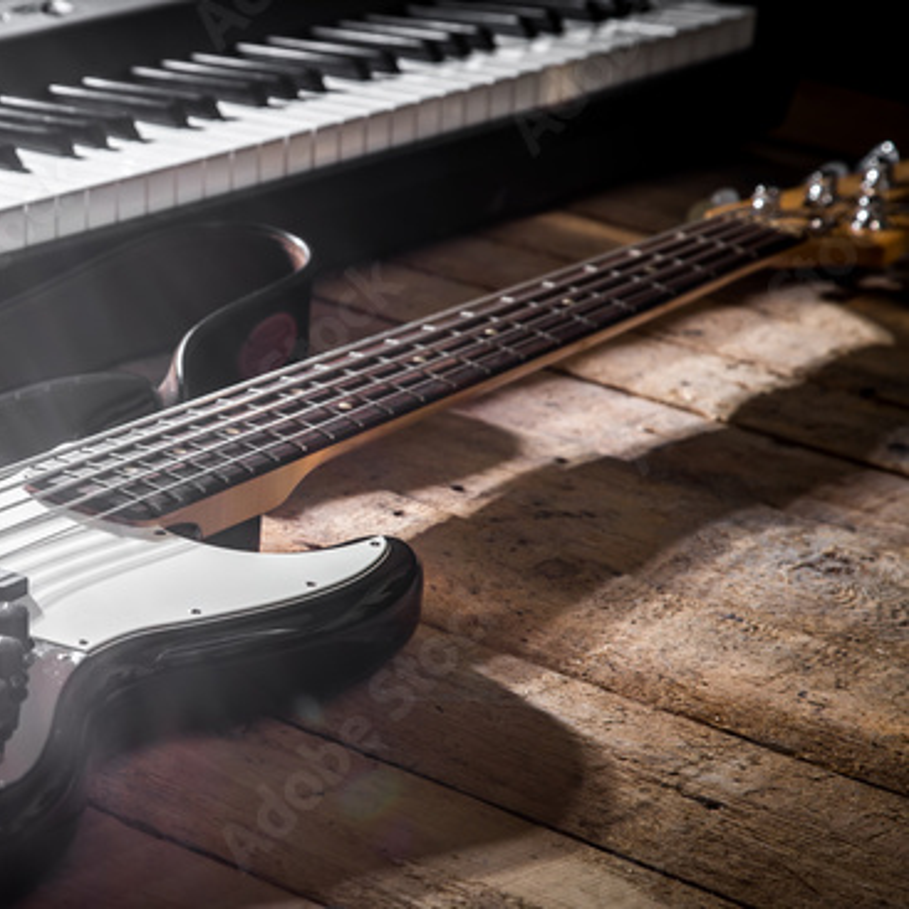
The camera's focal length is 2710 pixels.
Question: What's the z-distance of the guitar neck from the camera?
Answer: 139 cm.

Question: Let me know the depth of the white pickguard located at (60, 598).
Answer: 119 cm, roughly.

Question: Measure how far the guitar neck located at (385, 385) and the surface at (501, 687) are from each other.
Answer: It comes to 19 cm.

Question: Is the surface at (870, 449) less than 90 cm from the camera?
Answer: No

